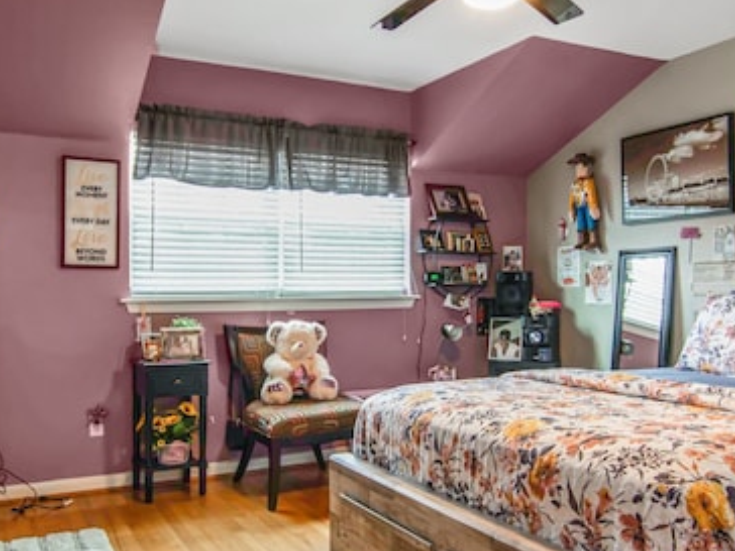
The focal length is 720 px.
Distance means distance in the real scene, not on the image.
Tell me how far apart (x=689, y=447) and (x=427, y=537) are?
0.91m

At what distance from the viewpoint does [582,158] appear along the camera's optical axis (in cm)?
499

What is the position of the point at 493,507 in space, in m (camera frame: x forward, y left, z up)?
(2.13, -0.38, -0.70)

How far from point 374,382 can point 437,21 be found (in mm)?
2337

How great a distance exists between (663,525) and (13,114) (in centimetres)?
360

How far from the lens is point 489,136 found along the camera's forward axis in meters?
4.94

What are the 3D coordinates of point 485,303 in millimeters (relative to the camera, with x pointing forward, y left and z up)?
(5334, -871, -216)

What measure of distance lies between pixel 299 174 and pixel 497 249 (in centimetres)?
166

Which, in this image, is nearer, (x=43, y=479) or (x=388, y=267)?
(x=43, y=479)

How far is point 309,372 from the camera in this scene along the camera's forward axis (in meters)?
4.27

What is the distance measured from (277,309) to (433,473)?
2.37 metres

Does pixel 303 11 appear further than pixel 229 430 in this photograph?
No

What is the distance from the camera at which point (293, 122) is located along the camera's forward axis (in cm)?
471

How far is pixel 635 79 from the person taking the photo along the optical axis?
15.4 feet

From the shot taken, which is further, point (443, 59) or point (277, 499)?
point (443, 59)

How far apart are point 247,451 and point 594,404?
2331 millimetres

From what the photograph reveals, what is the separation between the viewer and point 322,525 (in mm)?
3510

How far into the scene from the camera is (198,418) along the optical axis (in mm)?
4127

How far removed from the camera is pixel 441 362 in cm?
521

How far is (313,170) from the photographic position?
187 inches

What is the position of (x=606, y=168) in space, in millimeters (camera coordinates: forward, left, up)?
(4934, -1609, 710)
